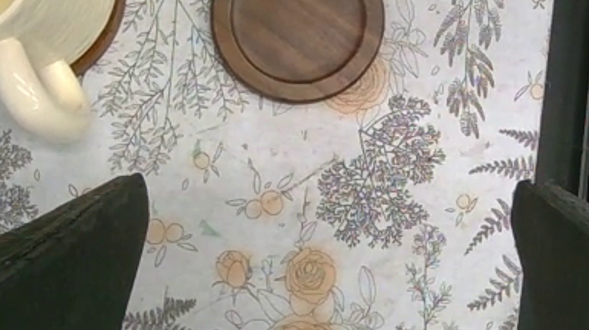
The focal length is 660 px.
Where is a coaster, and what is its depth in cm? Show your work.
Position in the image: (297, 11)
Opposite edges: (211, 17), (383, 17)
Size in pixels = 383 - 211 = 172 px
Actual size ~ 8.9 cm
Depth = focal length * actual size / size in pixels = 660 * 8.9 / 172 = 34.2 cm
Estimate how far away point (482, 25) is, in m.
0.36
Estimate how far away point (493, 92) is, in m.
0.36
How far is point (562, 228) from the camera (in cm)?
12.1
